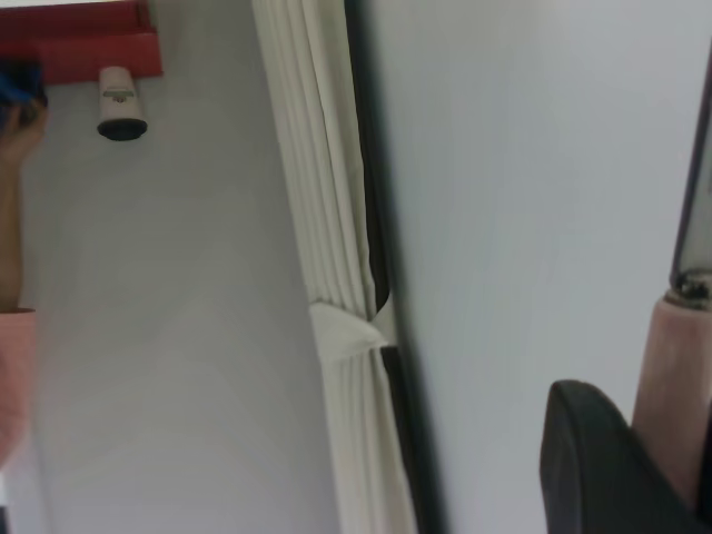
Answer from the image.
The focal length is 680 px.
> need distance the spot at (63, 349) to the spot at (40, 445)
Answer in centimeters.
About 18 centimeters.
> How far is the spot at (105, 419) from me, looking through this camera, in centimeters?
About 126 centimeters.
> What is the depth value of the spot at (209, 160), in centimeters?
About 129 centimeters.
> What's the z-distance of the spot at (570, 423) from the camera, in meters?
About 0.11 meters.
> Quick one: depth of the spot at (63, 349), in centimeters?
About 124 centimeters.
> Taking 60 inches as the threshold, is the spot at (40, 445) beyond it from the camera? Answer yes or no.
No.
